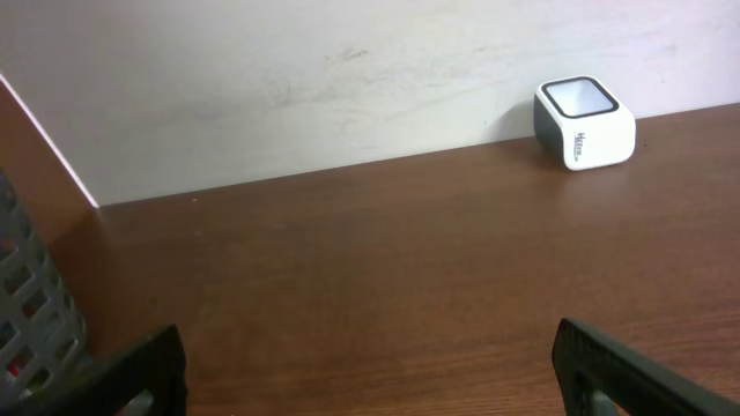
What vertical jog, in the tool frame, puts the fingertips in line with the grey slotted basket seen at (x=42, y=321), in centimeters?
11.9 cm down.
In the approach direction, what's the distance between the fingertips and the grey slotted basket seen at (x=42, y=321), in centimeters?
Approx. 13.4 cm.
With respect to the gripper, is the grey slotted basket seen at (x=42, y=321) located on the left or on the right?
Left.
